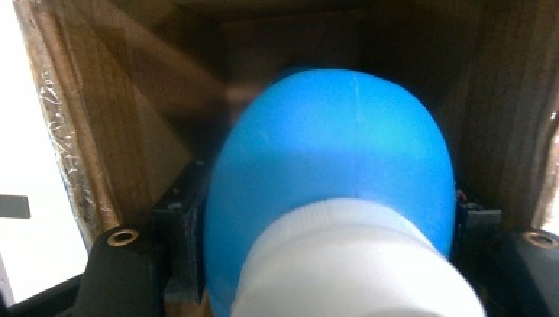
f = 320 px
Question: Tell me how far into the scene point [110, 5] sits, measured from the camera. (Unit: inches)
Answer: 2.9 in.

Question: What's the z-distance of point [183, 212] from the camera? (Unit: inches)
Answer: 2.8 in.

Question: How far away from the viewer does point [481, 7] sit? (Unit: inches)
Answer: 3.1 in.

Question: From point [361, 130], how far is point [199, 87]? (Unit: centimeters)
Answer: 9.6 cm.

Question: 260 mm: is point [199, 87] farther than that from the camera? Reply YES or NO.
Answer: NO.

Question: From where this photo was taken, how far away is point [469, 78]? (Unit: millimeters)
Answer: 85 mm.

